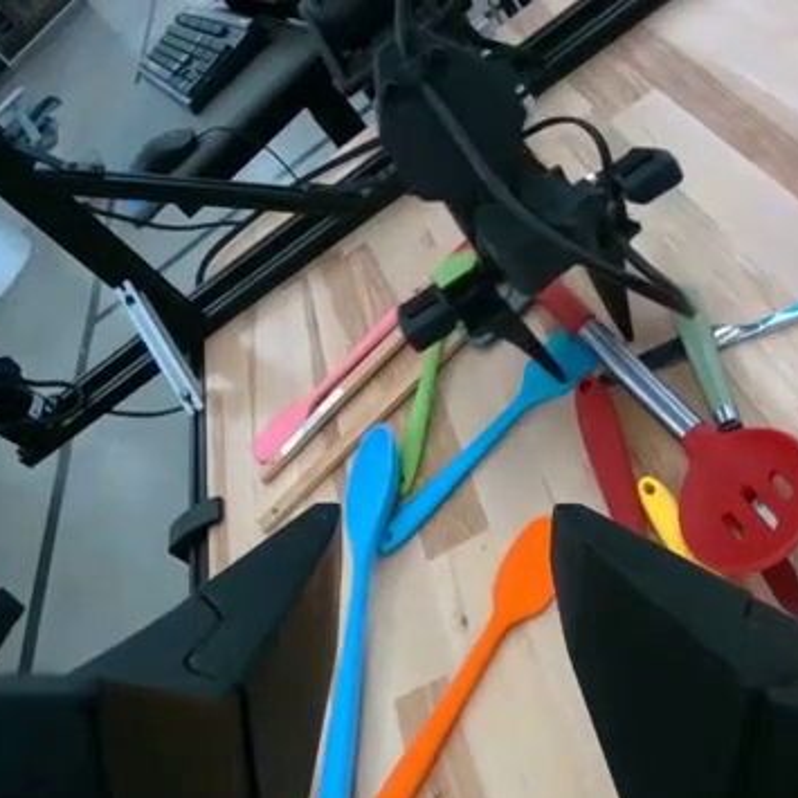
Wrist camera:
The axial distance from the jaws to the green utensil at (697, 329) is 13 in.
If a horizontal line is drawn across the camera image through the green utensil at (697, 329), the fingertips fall below it.
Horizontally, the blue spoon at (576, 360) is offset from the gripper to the right.
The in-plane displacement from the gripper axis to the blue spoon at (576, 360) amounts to 5 in right and 3 in down.
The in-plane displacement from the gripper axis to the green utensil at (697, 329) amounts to 7 in right and 2 in down.
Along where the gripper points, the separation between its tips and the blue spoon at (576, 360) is 14 in.
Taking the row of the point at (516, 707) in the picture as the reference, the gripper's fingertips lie above it.
